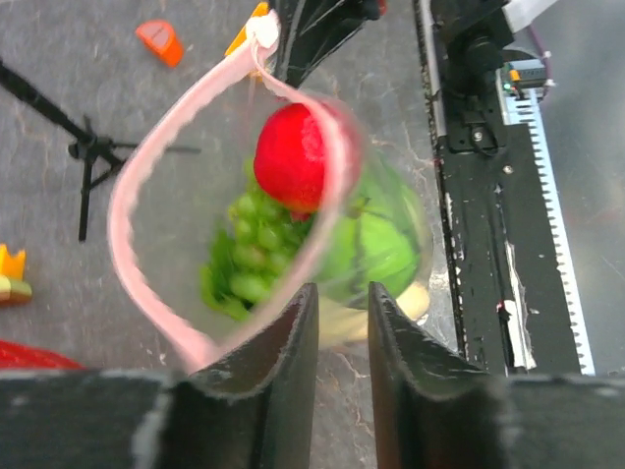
Prompt: The gripper must shift which way to line up with the red fruit located at (290, 157), left or right?
Response: left

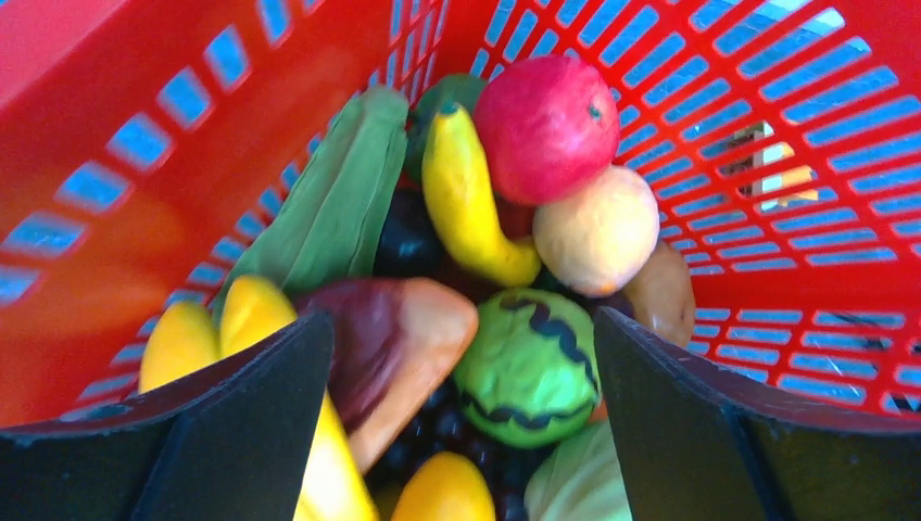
Prompt: The gripper must shift which way to line up with the pale round cabbage located at (573, 493), left or right?
Response: right

